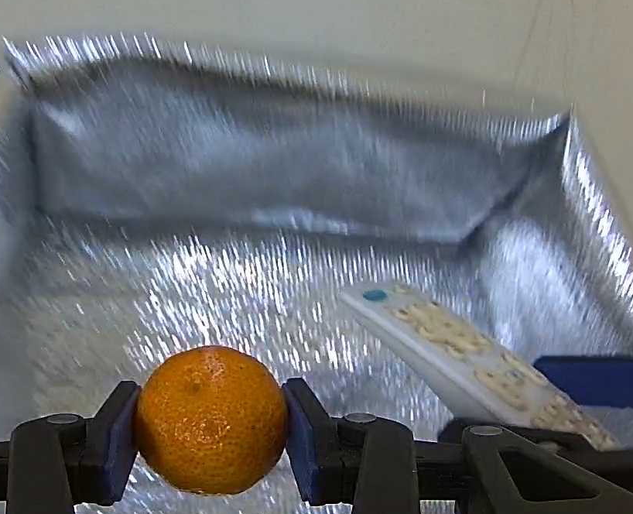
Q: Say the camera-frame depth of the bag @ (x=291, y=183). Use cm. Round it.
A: 26 centimeters
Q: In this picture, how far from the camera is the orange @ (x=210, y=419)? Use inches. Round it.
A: 4 inches
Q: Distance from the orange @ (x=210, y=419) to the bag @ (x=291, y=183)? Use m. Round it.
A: 0.16 meters
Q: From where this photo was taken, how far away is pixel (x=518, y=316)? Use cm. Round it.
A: 30 centimeters
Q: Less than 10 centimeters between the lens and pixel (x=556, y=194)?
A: no
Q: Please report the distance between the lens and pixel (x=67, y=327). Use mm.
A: 260 millimeters
